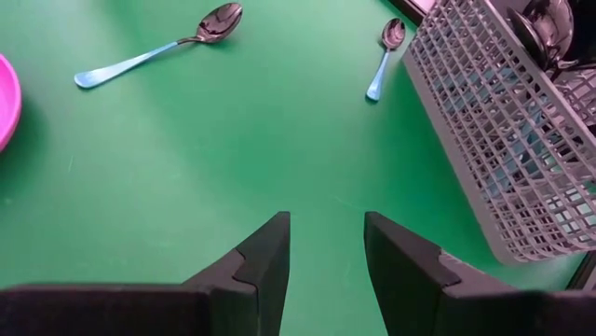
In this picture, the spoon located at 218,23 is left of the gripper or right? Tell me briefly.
From what I can see, left.
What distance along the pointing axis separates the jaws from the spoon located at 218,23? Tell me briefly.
Approximately 30.0 cm.
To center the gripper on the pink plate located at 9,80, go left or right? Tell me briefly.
Hmm, left.
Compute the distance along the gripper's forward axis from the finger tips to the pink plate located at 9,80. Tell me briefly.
Close to 16.9 cm.
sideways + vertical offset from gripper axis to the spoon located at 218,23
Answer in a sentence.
Move 10.8 cm to the left and 9.3 cm up.
